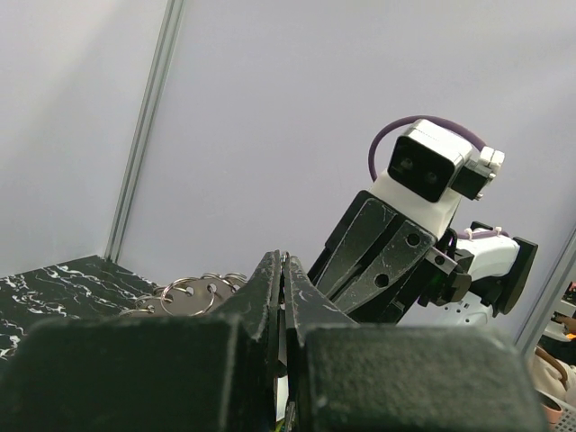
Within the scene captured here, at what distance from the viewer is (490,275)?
478 millimetres

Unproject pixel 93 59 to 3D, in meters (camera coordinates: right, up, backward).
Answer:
(-0.409, 0.332, -0.723)

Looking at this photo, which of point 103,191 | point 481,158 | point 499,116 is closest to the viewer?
point 481,158

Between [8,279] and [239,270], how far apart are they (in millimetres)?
491

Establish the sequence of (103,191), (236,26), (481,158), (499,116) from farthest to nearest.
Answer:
(103,191)
(236,26)
(499,116)
(481,158)

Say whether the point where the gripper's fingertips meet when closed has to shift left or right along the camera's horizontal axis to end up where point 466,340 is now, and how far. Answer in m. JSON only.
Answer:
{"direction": "right", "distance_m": 0.019}

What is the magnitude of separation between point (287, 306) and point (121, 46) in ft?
2.895

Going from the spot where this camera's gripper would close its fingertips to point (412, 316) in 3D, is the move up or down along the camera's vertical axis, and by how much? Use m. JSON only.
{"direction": "down", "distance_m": 0.207}

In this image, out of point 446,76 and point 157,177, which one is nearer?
point 446,76

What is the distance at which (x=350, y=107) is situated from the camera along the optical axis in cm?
79.4

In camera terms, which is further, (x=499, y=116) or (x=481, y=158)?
(x=499, y=116)

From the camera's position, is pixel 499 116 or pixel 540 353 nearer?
pixel 499 116

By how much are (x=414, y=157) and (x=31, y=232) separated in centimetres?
82.6

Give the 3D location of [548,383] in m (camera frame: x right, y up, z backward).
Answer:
(0.615, -0.391, -0.824)

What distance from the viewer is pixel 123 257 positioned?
99.1 centimetres

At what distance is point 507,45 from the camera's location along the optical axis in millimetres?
705

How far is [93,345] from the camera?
0.110 feet

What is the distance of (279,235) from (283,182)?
0.131m

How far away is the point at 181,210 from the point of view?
3.051ft

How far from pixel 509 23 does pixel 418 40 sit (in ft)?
0.575

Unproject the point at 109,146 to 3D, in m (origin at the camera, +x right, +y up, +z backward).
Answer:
(-0.442, 0.179, -0.856)

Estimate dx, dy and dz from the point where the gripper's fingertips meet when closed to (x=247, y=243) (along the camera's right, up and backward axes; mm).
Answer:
(-105, -42, -743)

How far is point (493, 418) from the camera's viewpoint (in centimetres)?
2.9

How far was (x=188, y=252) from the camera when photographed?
3.074 ft

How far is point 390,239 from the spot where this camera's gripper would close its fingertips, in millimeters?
105

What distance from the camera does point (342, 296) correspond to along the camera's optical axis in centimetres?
21.0

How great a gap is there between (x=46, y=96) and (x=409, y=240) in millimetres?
740
